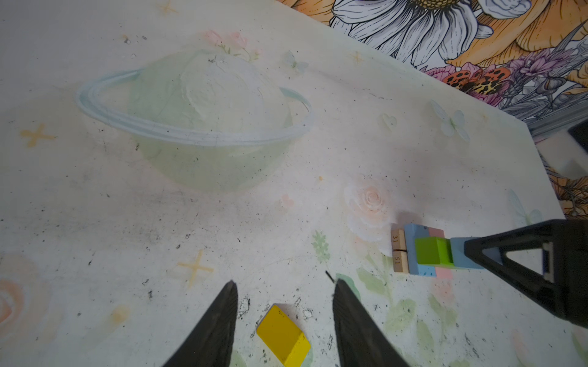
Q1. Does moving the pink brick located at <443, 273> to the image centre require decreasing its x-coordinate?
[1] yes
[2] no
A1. [1] yes

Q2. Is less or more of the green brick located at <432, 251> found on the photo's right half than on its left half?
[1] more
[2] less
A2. [1] more

